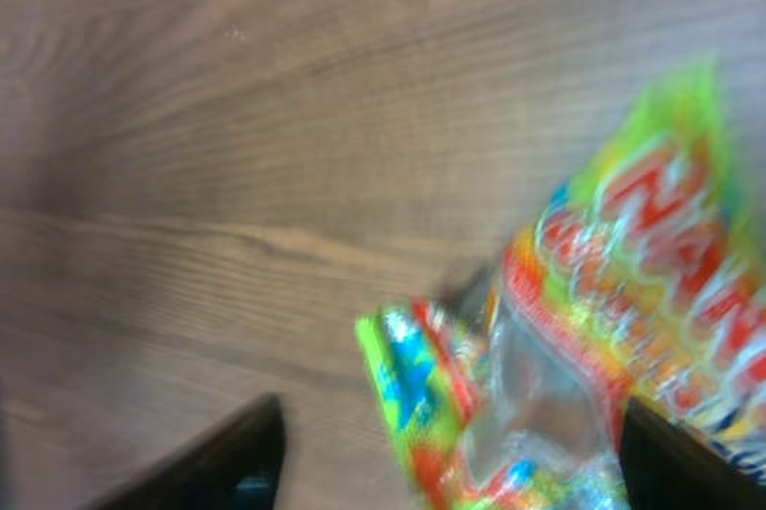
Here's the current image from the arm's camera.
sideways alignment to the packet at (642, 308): 2 inches right
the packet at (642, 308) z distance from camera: 5 inches
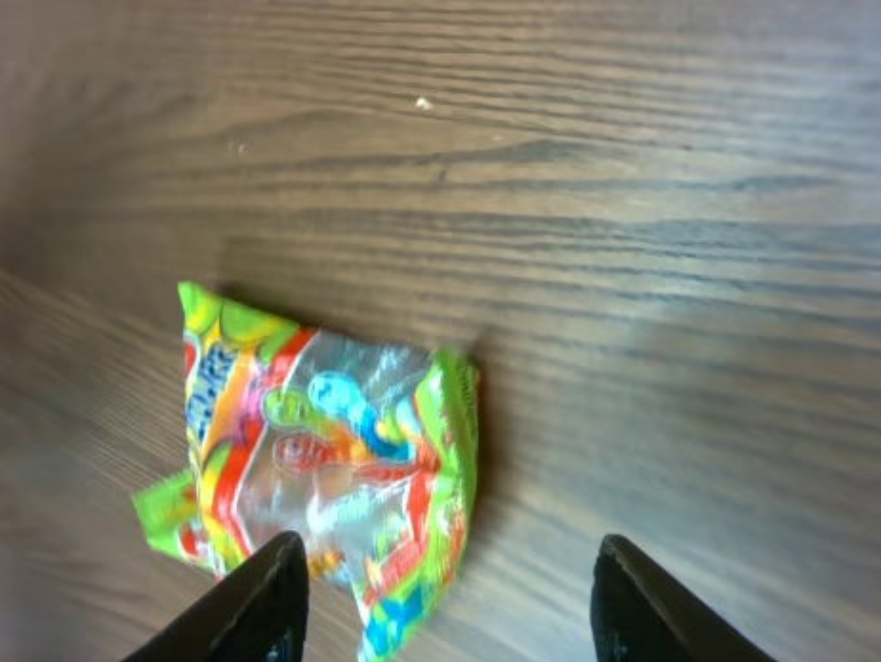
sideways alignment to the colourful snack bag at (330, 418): 2 inches left
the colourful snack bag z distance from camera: 9 inches
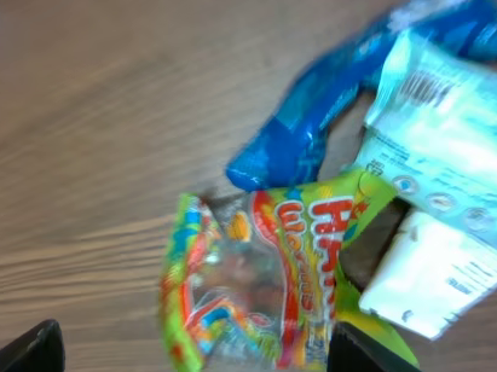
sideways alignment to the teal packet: 5 inches right
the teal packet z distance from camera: 7 inches
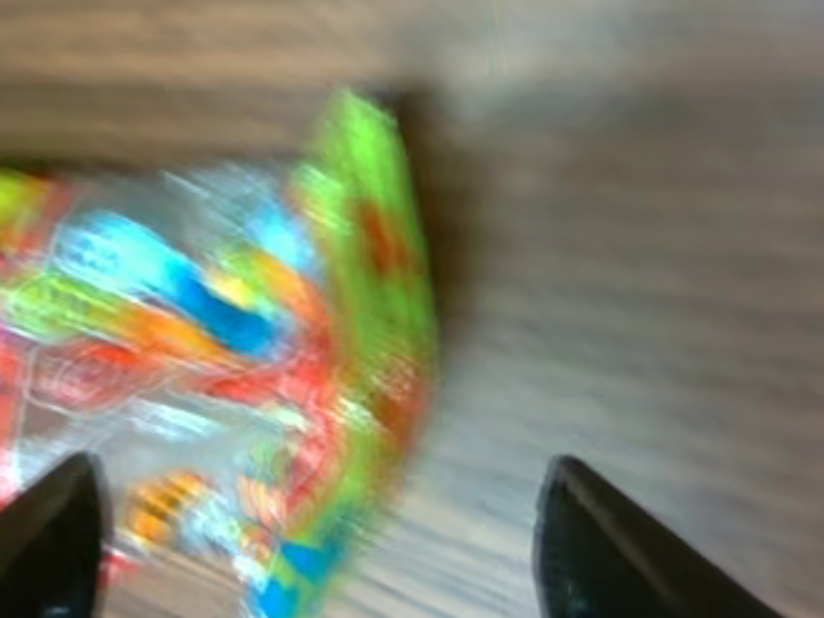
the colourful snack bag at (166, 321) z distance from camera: 7 inches
